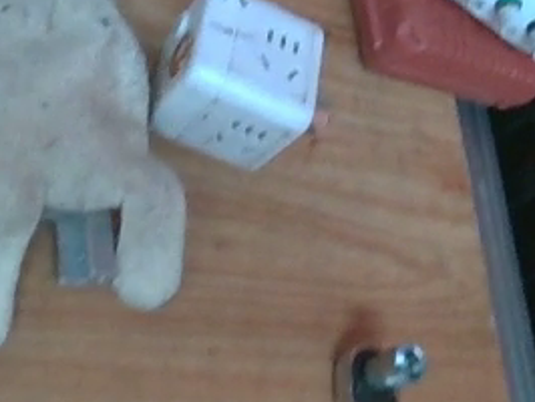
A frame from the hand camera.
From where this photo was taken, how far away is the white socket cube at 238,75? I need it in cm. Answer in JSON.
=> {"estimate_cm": 31.4}
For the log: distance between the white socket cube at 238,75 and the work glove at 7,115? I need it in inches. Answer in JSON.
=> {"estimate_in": 3.6}
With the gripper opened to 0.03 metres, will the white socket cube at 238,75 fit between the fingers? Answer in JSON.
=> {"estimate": false}
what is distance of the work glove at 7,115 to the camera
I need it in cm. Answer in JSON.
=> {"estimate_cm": 27.2}
